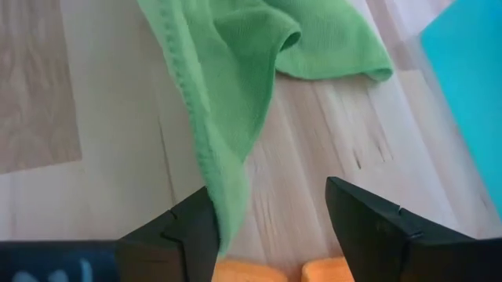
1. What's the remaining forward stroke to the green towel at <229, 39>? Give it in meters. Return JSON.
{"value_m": 0.090}
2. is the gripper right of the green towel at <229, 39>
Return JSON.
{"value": true}
